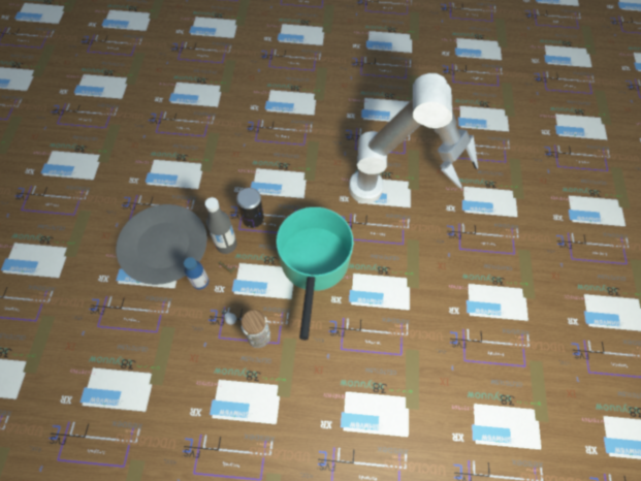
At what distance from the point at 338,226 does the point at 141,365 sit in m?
0.62

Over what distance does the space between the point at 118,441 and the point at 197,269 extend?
0.44 meters

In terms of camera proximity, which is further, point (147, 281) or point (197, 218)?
point (197, 218)

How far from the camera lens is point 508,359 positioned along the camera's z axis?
4.147 feet

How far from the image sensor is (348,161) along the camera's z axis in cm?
152.7

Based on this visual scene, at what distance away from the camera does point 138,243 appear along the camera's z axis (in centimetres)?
138.5

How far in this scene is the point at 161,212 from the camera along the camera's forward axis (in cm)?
142.1

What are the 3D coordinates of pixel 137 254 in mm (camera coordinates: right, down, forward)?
(-510, 39, 1370)

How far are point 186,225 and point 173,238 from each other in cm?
5.2

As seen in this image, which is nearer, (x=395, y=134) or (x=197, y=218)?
(x=395, y=134)

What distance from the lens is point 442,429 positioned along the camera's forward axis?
1.19 meters

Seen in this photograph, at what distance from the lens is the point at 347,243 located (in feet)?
4.45

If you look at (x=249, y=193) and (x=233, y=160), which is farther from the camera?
(x=233, y=160)

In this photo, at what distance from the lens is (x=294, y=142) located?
1.55 metres

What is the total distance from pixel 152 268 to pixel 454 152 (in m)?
0.88

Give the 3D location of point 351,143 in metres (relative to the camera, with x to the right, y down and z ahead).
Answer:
(0.099, -0.307, 1.557)

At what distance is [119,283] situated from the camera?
1336 millimetres

